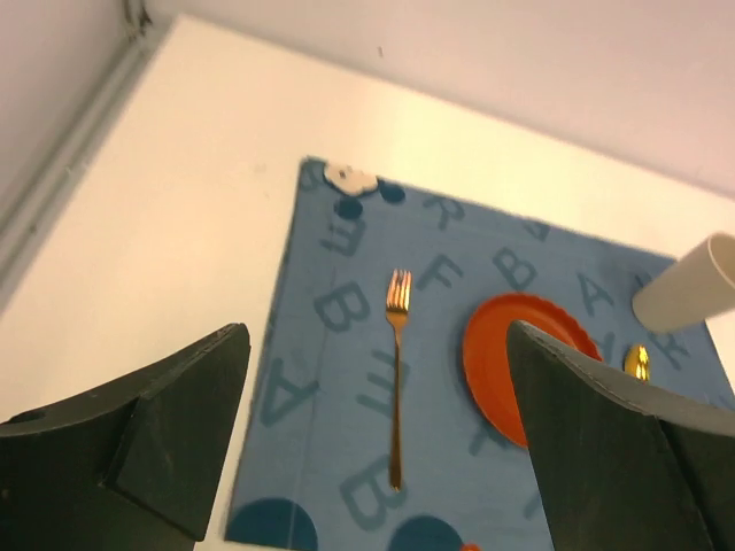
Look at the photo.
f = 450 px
farthest of the spot at (343, 53) and the spot at (186, 371): the spot at (343, 53)
range to the spot at (284, 467): 36.5 cm
dist the spot at (186, 371) to the spot at (632, 219): 74.2 cm
nearer to lens (the spot at (109, 299) / the spot at (632, 219)): the spot at (109, 299)
